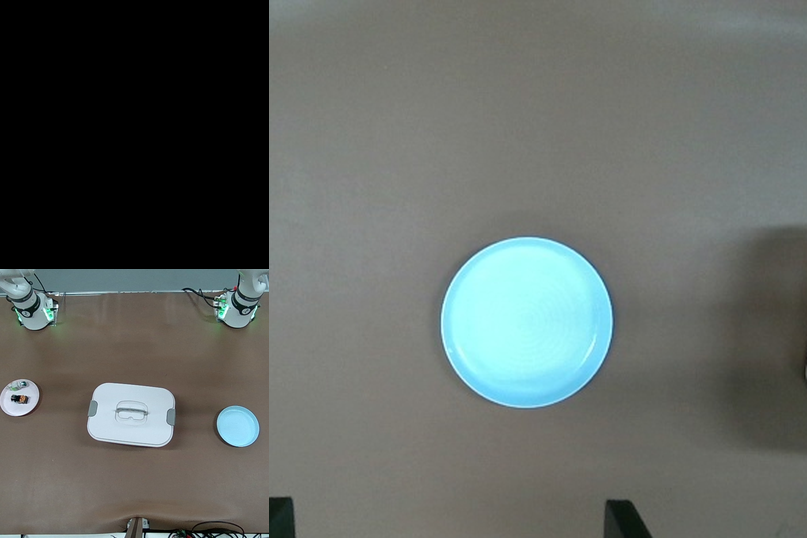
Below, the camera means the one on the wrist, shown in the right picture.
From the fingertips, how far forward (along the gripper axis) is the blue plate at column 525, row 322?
422 mm
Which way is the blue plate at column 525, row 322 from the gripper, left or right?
right
